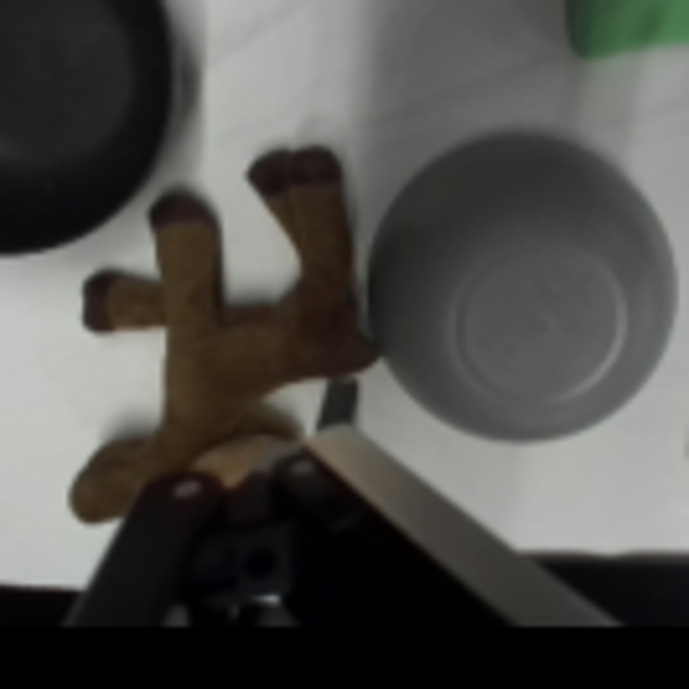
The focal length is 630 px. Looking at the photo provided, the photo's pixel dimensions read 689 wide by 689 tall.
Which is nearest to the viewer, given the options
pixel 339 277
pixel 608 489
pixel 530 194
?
pixel 530 194

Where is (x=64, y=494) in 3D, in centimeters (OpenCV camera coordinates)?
(-17.5, 9.4, 42.0)

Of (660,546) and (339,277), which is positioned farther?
(660,546)

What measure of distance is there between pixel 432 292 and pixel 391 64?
12.5 cm

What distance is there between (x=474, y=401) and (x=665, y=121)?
0.611 feet

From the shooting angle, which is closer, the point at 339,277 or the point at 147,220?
the point at 339,277

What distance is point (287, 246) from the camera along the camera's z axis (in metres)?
0.36

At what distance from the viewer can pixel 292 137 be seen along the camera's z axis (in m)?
0.34

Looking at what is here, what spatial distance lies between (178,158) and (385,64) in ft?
0.41

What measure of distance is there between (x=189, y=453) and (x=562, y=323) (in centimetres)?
20.9

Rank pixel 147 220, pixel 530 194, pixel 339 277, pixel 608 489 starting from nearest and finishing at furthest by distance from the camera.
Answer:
pixel 530 194 < pixel 339 277 < pixel 147 220 < pixel 608 489

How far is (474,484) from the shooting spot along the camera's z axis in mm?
400

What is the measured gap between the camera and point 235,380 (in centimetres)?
33.7

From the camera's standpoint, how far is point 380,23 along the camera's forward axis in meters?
0.32

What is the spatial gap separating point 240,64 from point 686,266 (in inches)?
10.79

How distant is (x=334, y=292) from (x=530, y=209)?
10.5 cm

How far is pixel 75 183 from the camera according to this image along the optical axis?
0.34m

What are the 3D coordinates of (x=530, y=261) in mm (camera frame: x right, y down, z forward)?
(89, -40, 291)

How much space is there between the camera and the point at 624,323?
11.79 inches

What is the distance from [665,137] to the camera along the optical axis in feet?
1.06

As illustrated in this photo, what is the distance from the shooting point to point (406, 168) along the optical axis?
0.34 metres

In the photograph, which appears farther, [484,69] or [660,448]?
[660,448]

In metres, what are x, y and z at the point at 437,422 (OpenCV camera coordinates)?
(0.058, 0.048, 0.388)
